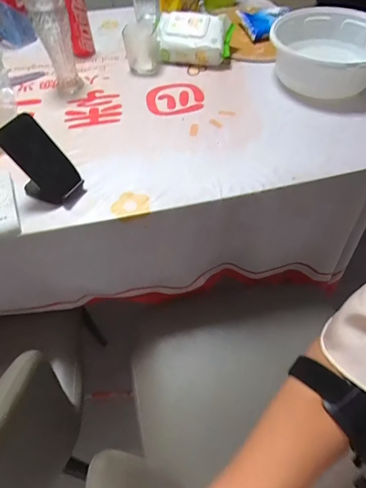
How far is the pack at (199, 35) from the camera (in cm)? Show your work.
Edges: (155, 31), (233, 31)
Physical span ≈ 17.7 cm
Apparent span = 233 − 155 = 78 px
Focal length ≈ 330 px
Depth = focal length × physical span ÷ apparent span = 330 × 17.7 ÷ 78 = 74.9 cm
